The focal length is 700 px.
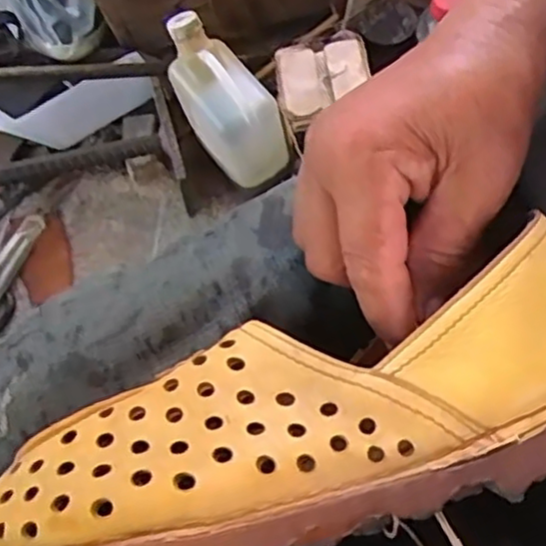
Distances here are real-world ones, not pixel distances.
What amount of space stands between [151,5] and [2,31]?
0.733 ft

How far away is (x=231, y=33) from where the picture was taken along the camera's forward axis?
2.609ft

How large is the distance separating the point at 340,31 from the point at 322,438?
1.991ft

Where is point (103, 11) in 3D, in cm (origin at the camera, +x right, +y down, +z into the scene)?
(-18.3, -28.5, 78.2)

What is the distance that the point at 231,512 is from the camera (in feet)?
0.692

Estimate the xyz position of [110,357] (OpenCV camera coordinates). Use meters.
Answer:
(-0.061, 0.032, 0.278)

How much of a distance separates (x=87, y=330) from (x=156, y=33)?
59.1 centimetres

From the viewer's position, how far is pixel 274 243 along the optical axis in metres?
0.294

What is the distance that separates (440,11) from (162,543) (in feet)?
2.006

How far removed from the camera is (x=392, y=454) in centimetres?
21.9

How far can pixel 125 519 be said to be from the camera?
0.696 ft

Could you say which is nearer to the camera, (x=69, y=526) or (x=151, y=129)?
(x=69, y=526)

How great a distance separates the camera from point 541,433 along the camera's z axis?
0.214 meters

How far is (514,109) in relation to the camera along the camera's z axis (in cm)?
23.4

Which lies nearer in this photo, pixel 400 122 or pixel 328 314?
pixel 400 122

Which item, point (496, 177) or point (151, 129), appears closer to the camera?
point (496, 177)

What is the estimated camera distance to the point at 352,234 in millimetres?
235

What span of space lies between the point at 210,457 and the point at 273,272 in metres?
0.088

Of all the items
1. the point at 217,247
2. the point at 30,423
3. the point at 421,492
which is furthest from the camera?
the point at 217,247

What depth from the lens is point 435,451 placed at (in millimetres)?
218

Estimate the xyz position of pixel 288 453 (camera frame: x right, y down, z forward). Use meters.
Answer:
(0.005, 0.055, 0.219)

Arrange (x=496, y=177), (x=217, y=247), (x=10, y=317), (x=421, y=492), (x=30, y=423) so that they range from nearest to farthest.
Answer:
(x=421, y=492)
(x=496, y=177)
(x=30, y=423)
(x=217, y=247)
(x=10, y=317)
